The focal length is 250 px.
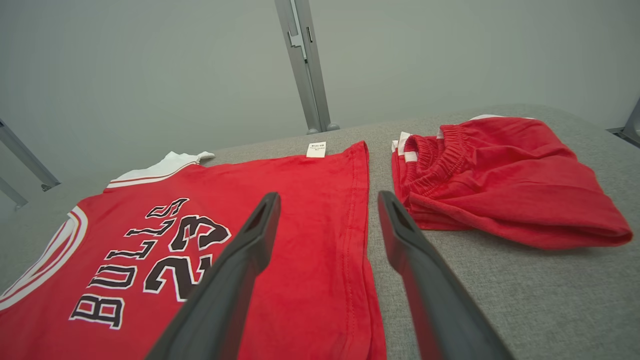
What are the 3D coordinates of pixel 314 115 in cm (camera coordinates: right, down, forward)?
(-1.4, -17.6, 69.3)

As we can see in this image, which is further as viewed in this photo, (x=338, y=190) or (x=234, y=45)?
(x=234, y=45)

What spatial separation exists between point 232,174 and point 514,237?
0.991 feet

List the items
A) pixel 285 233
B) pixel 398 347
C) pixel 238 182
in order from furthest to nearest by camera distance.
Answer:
pixel 238 182 > pixel 285 233 > pixel 398 347

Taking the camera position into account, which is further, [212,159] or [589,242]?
[212,159]

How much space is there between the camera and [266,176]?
1.036 ft

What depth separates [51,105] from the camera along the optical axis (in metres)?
0.623

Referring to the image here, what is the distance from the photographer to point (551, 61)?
0.565 m

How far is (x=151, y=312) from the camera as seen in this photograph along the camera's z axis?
0.629 ft

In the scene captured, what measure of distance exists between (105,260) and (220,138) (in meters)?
0.520

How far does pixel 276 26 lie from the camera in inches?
22.21

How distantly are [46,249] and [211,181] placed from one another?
207mm

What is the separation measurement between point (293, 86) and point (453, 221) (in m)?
0.552

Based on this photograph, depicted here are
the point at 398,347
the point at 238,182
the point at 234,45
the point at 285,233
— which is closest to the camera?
the point at 398,347

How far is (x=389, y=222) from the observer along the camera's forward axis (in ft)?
0.299

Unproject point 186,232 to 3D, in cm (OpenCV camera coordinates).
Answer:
(-13.8, 5.7, 25.4)

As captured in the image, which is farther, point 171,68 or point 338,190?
point 171,68

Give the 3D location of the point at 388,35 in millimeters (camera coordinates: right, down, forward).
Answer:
(162, -335, 575)

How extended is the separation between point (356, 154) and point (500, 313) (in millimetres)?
201

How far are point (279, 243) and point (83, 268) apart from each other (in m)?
0.209

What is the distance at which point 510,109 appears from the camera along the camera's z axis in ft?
1.246

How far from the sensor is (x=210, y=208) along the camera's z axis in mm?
277

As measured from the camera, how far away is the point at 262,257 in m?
0.086
